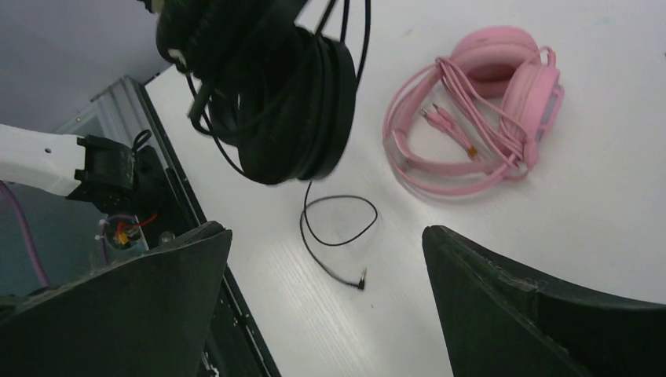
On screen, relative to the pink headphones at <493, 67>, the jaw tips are lower.
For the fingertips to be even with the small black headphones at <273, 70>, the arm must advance 34 millimeters.
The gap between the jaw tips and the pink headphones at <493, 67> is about 352 millimeters.
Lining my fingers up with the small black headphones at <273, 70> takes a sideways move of 19 millimeters left.
